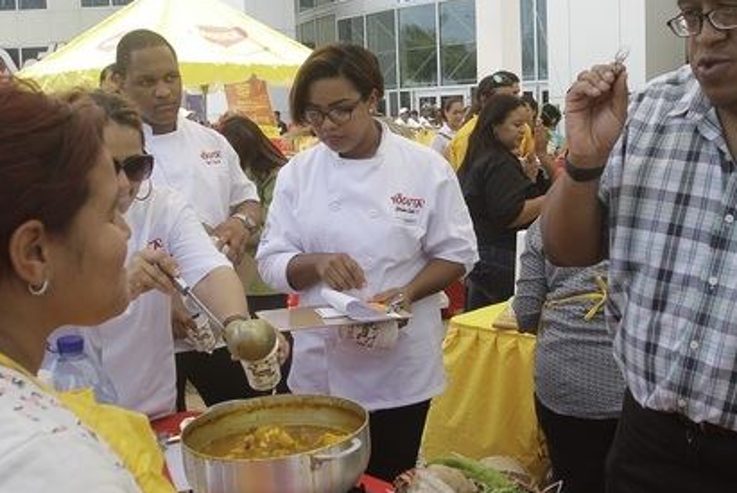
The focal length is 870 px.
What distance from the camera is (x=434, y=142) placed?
32.8 ft

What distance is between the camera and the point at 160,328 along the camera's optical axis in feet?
7.78

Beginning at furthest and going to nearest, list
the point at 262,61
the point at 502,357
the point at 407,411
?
the point at 262,61
the point at 502,357
the point at 407,411

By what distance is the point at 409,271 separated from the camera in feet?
8.79

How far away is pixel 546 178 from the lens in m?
5.82

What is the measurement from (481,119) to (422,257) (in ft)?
7.56

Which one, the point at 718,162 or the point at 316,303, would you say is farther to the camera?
the point at 316,303

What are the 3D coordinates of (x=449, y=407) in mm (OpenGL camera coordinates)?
(356, -708, -3834)

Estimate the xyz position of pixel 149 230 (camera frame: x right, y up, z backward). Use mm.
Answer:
(-597, 45, -2432)

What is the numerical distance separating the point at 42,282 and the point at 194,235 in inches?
53.4

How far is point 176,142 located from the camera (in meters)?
3.71

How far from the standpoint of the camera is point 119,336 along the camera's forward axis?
231 cm

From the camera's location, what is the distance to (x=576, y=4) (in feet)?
52.4

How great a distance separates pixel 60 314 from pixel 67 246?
106 millimetres

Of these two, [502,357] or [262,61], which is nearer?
[502,357]

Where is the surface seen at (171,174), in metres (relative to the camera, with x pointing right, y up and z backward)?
(-0.81, 0.30, -3.64)

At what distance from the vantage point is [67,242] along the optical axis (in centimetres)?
109

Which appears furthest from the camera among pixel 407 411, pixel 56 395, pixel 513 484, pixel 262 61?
pixel 262 61

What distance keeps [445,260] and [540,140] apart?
3948mm

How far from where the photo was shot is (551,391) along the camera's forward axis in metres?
2.80

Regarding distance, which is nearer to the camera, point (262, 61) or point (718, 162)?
point (718, 162)

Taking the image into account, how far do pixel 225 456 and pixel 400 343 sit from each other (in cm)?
106

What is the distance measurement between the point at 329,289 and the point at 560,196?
800 millimetres
